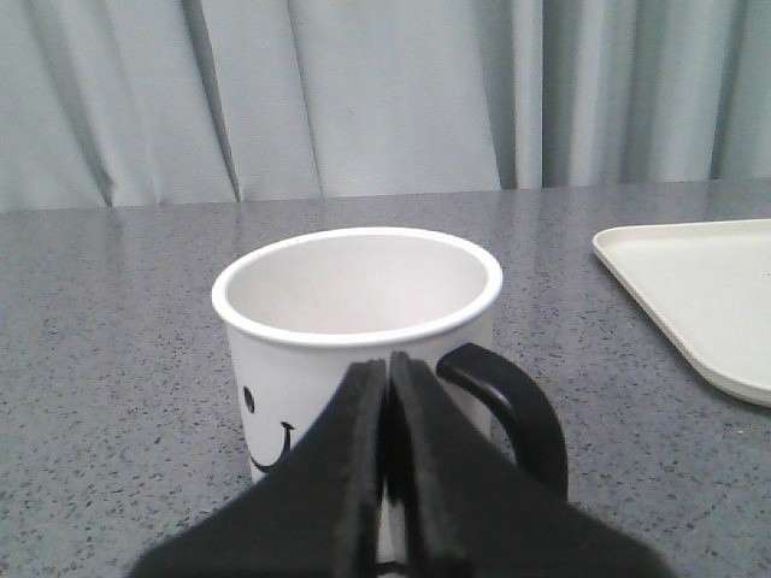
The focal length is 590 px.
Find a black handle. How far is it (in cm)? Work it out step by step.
Location: (472, 367)
Edges: (459, 347), (566, 469)
Apparent size = sqrt((566 - 459)^2 + (469 - 347)^2) = 162 px
Real size ≈ 4.2 cm
Depth = focal length * real size / apparent size = 590 * 4.2 / 162 = 15.3 cm
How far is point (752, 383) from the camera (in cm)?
25.0
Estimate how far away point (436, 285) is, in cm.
22.8
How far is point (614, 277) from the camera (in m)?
0.39
